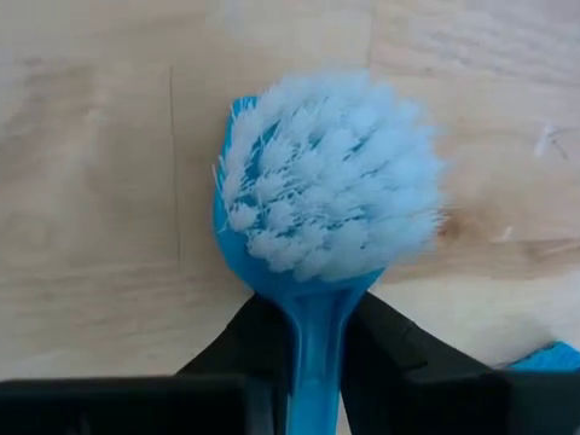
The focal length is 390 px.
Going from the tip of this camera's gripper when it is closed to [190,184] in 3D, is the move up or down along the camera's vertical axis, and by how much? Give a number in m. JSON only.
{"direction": "up", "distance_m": 0.028}

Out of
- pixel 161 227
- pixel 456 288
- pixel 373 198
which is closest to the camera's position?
pixel 373 198

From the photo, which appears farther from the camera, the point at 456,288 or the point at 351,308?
the point at 456,288

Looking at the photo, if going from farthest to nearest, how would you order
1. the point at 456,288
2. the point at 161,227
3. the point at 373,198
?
the point at 456,288 → the point at 161,227 → the point at 373,198

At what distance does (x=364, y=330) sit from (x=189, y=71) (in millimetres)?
67

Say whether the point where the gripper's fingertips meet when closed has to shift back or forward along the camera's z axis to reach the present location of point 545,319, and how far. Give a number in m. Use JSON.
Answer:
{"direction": "forward", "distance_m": 0.033}

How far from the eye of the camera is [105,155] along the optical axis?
0.294 ft

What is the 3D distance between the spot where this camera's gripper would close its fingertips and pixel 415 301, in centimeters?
4.1

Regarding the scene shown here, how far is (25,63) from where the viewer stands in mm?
79

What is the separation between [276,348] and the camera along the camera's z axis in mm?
66

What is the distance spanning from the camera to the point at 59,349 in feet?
0.344

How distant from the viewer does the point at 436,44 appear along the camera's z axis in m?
0.098

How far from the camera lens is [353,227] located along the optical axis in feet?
0.253

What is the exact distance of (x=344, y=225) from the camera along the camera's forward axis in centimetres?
7.7

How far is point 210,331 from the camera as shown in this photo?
0.114 m

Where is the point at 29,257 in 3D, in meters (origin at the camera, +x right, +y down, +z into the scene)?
(-0.066, 0.010, 0.094)

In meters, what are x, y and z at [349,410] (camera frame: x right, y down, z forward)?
(0.012, 0.040, 0.082)

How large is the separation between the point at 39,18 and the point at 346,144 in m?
0.068

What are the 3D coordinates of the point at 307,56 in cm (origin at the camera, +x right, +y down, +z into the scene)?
(0.4, -3.8, 9.2)

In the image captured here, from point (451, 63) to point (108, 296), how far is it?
10.8cm

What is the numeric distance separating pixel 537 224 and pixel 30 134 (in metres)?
0.143

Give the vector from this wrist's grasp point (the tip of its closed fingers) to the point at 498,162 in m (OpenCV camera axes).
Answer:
(0.056, -0.036, 0.005)

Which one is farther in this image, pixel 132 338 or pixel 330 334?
pixel 132 338

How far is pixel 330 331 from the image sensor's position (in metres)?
0.083

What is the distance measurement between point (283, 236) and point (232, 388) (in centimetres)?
4.3

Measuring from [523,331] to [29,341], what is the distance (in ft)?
0.525

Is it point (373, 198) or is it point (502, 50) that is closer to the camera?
point (373, 198)
